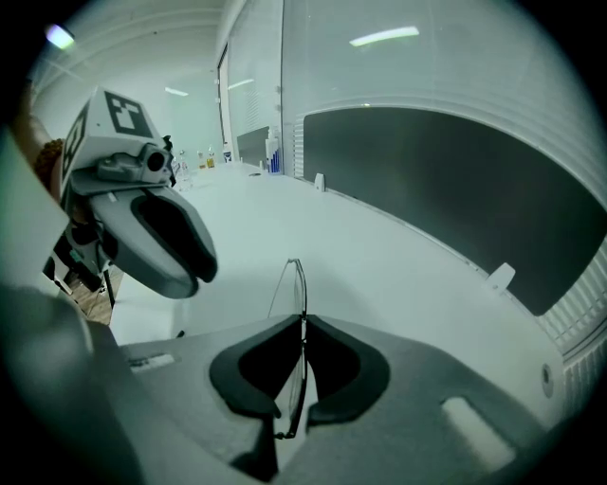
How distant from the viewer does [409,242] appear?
0.831ft

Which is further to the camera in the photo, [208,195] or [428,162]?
[208,195]

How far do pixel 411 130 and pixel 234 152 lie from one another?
5.183 ft

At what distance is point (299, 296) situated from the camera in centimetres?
17.2

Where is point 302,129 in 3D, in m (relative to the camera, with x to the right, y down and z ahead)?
(-0.007, -0.440, 0.475)

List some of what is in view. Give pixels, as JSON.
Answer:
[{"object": "glasses", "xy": [299, 284]}]

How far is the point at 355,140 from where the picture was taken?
319 mm

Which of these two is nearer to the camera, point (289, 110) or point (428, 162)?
point (428, 162)

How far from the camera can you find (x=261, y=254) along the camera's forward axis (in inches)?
9.11

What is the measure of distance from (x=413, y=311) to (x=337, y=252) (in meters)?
0.142

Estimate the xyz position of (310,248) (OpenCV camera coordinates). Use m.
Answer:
(0.011, 0.012, 0.243)

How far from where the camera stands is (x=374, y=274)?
0.643ft

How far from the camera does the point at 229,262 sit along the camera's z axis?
0.705 ft

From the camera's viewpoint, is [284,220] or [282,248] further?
[284,220]

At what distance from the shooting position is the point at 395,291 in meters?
0.171

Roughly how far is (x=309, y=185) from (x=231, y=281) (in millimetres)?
469

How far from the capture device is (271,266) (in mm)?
211

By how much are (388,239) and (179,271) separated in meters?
0.313
